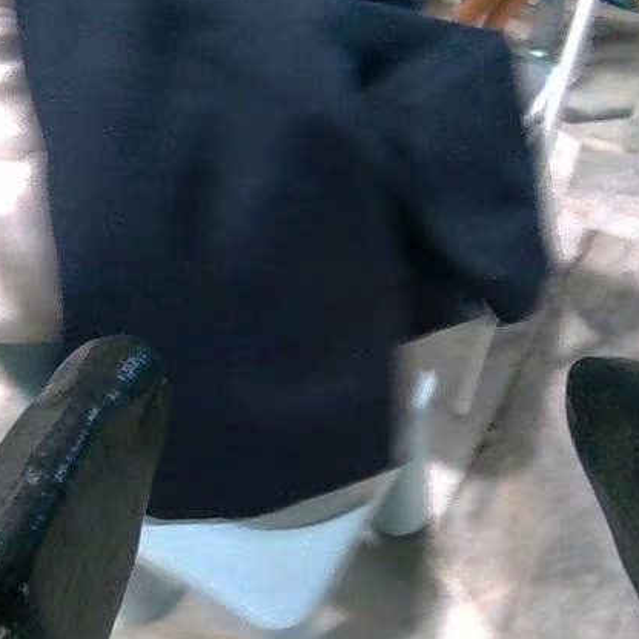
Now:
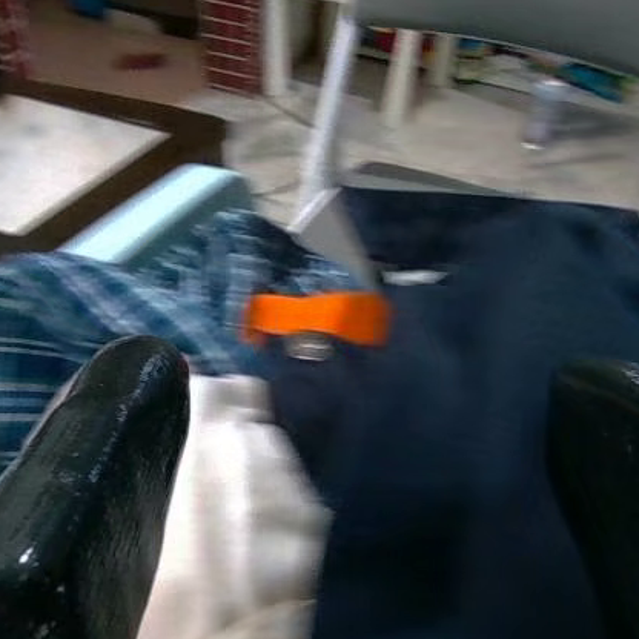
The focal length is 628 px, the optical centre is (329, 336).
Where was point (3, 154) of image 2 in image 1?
hidden
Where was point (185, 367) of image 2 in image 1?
on the gripper
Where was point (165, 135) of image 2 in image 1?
hidden
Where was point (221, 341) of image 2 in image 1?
out of view
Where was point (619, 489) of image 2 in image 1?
on the gripper
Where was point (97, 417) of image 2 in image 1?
on the gripper
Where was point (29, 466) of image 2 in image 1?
on the gripper
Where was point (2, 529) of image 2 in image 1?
on the gripper
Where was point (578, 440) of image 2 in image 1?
on the gripper
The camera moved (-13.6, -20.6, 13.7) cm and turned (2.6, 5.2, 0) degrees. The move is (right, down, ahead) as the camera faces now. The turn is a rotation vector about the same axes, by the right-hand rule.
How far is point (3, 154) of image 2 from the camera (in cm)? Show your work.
Match in image 1: hidden, so can't triangulate
Depth by eye ~ 78.2 cm
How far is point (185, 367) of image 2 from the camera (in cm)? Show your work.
Match in image 1: it moves with the camera, so can't triangulate
Depth by eye ~ 9.8 cm
